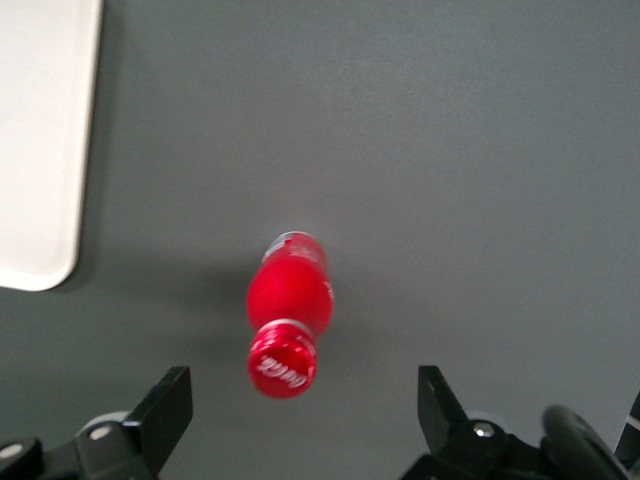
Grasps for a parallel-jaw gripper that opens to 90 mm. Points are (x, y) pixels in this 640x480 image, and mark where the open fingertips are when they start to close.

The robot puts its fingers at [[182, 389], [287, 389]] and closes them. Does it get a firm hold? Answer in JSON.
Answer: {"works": false, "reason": "slips"}

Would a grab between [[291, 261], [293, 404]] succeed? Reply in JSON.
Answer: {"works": true}

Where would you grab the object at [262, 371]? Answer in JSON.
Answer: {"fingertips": [[230, 333], [336, 338]]}

